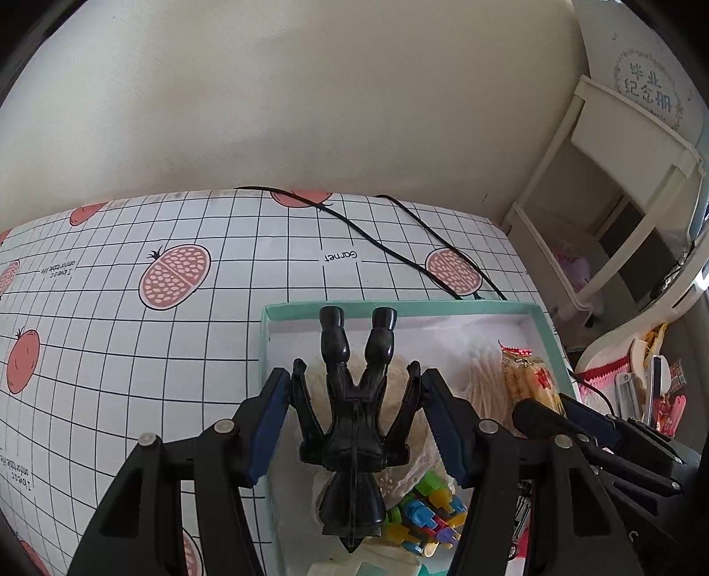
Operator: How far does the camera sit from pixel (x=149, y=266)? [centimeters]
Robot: 18.8 cm
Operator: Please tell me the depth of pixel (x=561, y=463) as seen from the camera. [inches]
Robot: 2.0 in
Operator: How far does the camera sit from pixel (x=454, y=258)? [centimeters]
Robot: 26.9 cm
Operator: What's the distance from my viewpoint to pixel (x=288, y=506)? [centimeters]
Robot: 11.8 cm
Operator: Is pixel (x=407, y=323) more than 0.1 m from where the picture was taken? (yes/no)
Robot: yes
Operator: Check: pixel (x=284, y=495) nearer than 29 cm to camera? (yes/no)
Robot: yes
